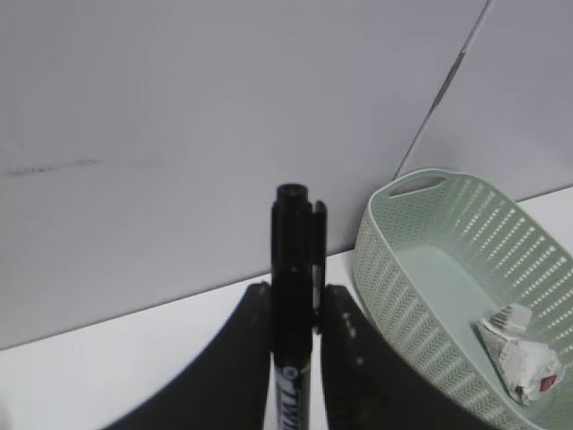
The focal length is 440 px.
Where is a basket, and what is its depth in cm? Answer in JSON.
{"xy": [403, 270], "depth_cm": 31.1}
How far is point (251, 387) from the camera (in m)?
0.08
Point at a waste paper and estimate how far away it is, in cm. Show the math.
Position in the image: (519, 359)
Endpoints: (494, 367), (541, 342)
Size in pixels = √((541 − 494)² + (367 − 342)²) = 53 px
Real size ≈ 4.1 cm
Depth = focal length × real size / size in pixels = 440 × 4.1 / 53 = 34.0 cm
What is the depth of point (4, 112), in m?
0.19
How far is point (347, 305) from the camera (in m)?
0.10
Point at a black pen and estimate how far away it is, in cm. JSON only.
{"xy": [293, 270], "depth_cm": 10.3}
